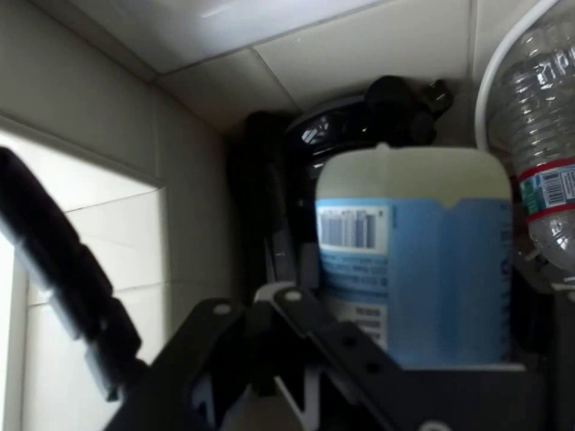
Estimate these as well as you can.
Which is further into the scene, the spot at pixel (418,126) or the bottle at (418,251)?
the spot at pixel (418,126)

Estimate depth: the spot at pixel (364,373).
8.3 centimeters

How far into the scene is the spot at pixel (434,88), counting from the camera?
37.6 centimeters

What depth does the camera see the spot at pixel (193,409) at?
8.5 centimeters

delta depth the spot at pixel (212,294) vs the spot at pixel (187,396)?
27.9 centimeters

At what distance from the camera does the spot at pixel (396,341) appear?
12.4 centimeters

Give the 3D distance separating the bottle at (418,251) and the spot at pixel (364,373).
5.0 centimeters

